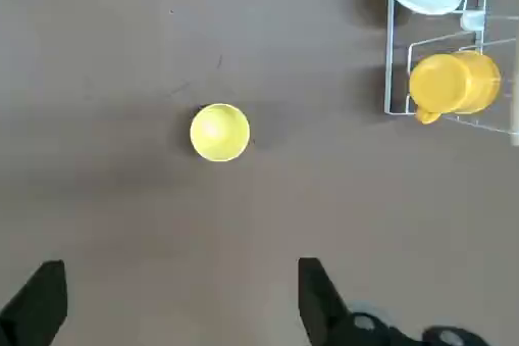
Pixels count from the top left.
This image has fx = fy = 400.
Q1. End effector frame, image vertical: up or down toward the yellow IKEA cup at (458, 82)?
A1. up

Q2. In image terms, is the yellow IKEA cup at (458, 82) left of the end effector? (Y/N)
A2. N

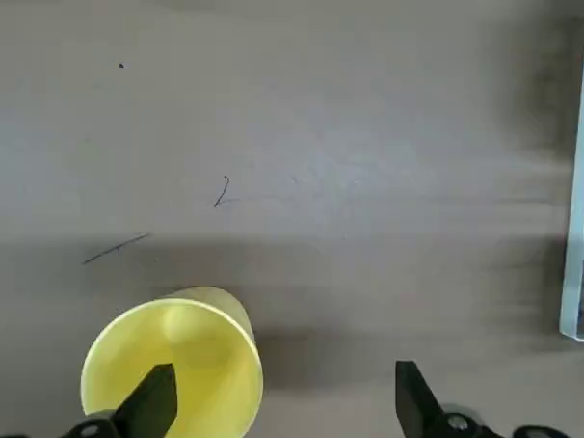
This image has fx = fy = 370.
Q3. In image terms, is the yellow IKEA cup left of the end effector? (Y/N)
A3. Y

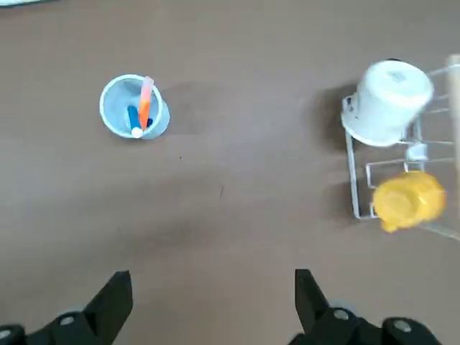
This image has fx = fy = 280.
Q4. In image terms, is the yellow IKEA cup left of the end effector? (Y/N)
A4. N

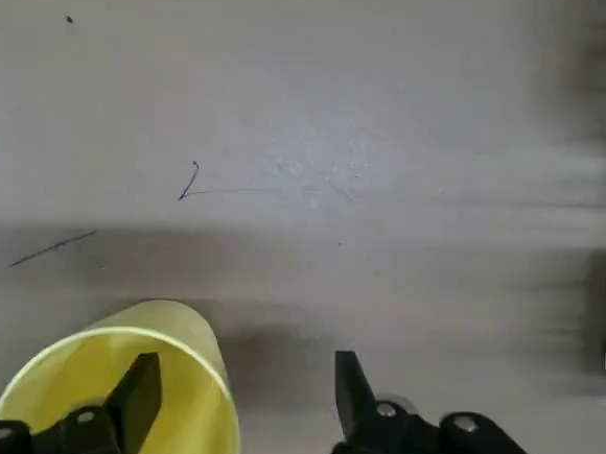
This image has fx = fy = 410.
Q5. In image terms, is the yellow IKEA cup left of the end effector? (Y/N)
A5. Y

